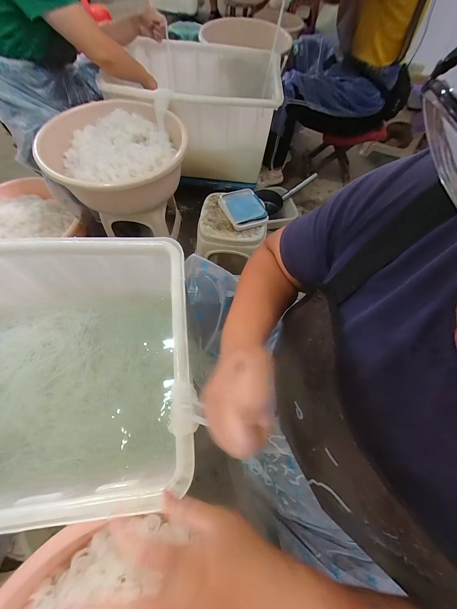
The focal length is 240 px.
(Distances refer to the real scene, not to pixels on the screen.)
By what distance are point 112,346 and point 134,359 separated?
7.3cm

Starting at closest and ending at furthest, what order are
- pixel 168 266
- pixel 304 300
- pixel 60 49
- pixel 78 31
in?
pixel 304 300
pixel 168 266
pixel 78 31
pixel 60 49

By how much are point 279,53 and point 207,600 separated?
6.121 feet

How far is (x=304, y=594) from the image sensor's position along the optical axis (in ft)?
0.62

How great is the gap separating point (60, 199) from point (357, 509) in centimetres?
113.7

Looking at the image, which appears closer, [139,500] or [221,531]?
[221,531]

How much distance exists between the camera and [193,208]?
123.7cm

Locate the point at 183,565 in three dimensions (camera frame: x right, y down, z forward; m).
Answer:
(-0.035, 0.204, 0.184)

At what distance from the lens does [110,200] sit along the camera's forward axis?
70.6 cm

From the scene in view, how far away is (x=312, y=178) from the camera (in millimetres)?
1184

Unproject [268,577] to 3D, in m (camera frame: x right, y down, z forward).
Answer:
(0.032, 0.219, 0.189)

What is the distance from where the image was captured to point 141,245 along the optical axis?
1.733ft

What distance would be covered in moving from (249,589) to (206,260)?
1.605 feet

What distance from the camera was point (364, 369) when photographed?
0.20m

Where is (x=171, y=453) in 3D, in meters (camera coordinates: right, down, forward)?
(-0.126, 0.332, 0.524)

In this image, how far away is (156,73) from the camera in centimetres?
118.8

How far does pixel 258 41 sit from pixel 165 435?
1987 millimetres

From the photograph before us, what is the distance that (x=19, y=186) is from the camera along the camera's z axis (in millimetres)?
980

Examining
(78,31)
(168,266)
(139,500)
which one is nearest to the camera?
(139,500)

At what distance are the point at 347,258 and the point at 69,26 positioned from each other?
1.13m

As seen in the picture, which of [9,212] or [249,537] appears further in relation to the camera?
[9,212]

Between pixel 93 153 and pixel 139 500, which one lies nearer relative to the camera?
pixel 139 500

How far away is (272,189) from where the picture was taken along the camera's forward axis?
1.19 metres
